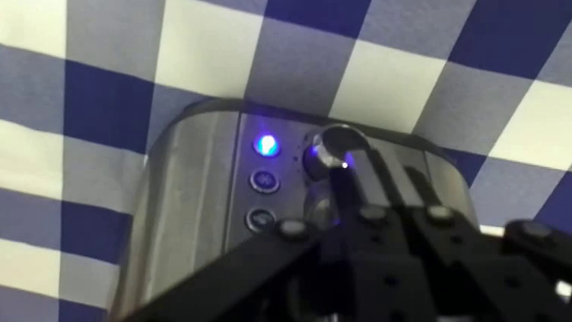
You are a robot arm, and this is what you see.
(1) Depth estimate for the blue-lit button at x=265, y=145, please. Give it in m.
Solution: Its depth is about 0.224 m.
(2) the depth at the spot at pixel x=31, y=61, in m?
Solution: 0.247 m or so.
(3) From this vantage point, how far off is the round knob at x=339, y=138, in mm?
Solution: It's roughly 215 mm from the lens.
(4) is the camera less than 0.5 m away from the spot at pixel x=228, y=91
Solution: Yes
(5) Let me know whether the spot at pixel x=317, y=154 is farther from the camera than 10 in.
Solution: No
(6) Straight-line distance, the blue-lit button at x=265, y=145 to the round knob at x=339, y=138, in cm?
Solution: Roughly 3.0 cm in a straight line.
